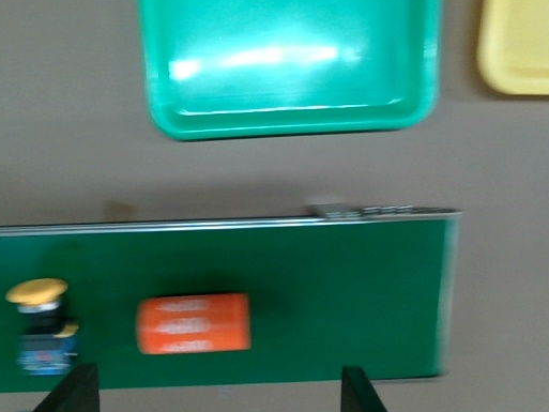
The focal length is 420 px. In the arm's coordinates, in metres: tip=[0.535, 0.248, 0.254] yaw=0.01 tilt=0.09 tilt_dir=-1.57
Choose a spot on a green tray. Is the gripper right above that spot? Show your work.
Green tray: pixel (349, 288)
Spot straight below the gripper: (235, 252)
Offset right in the image ≈ 0.098 m
Offset up in the image ≈ -0.035 m
Image right, in the arm's axes = (cos(yaw), sin(yaw)) = (cos(0.01), sin(0.01)) = (1.000, 0.010)
Image up, in the arm's axes = (-sin(yaw), cos(yaw)) = (-0.010, 1.000)
Move = offset right × image right + offset up × image up = 0.098 × (1.000, 0.010) + (-0.035) × (-0.010, 1.000) = (0.098, -0.034) m
Goal = tip + move = (0.535, 0.248) + (0.098, -0.034) = (0.633, 0.214) m
Length of the move = √(0.098² + (-0.034)²) = 0.104 m
Lined up (within 0.02 m)? 0.104 ≥ 0.02, so no
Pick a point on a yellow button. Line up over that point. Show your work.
Yellow button: pixel (40, 291)
Spot straight below the gripper: (235, 252)
Offset right in the image ≈ -0.162 m
Offset up in the image ≈ -0.028 m
Image right, in the arm's axes = (cos(yaw), sin(yaw)) = (cos(0.01), sin(0.01)) = (1.000, 0.010)
Image up, in the arm's axes = (-sin(yaw), cos(yaw)) = (-0.010, 1.000)
Move = offset right × image right + offset up × image up = -0.162 × (1.000, 0.010) + (-0.028) × (-0.010, 1.000) = (-0.162, -0.030) m
Goal = tip + move = (0.535, 0.248) + (-0.162, -0.030) = (0.373, 0.218) m
Length of the move = √((-0.162)² + (-0.030)²) = 0.165 m
Lined up before the move (within 0.02 m)? 0.165 ≥ 0.02, so no
